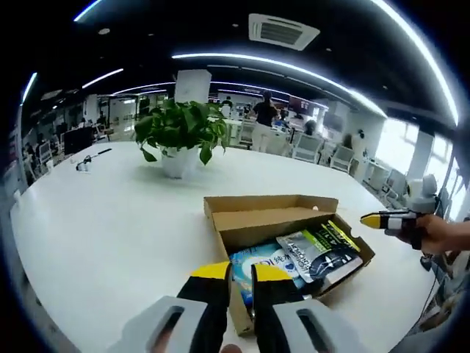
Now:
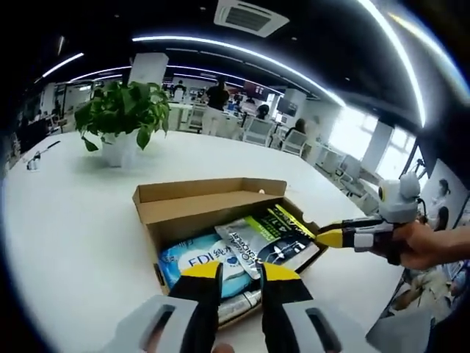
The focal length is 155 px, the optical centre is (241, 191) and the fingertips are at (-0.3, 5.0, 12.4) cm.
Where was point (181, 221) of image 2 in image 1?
[249, 230]
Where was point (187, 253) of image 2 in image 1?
[250, 258]
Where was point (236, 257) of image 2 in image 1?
[293, 263]
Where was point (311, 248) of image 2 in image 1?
[356, 261]
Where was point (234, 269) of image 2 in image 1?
[291, 274]
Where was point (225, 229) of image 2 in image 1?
[285, 240]
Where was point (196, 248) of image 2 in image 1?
[258, 254]
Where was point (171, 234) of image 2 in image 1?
[237, 242]
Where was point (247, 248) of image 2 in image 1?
[303, 257]
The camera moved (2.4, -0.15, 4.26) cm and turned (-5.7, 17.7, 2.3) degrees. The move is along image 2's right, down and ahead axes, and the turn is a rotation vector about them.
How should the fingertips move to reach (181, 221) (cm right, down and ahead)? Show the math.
Same point in image 1: (249, 230)
Lens distortion: too large to triangulate
Depth ≈ 21.4 cm
Right of the camera ≈ -8.9 cm
Down from the camera ≈ 4.5 cm
Offset = (right, down, depth) − fingertips = (-8.9, 4.5, 21.4) − (-0.3, 5.0, 12.4) = (-8.6, -0.5, 9.0) cm
Is that point where the fingertips would close? no
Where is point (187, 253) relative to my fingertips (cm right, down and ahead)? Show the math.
Same point in image 1: (250, 258)
Lens distortion: too large to triangulate
Depth ≈ 21.2 cm
Right of the camera ≈ -8.2 cm
Down from the camera ≈ 9.4 cm
Offset = (right, down, depth) − fingertips = (-8.2, 9.4, 21.2) − (-0.3, 5.0, 12.4) = (-7.9, 4.4, 8.8) cm
Is that point where the fingertips would close? no
